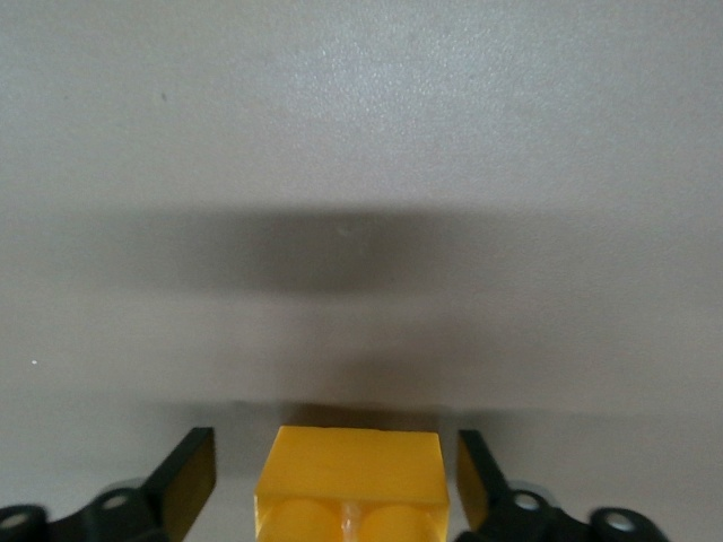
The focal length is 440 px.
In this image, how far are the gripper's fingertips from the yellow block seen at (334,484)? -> 2.4 cm
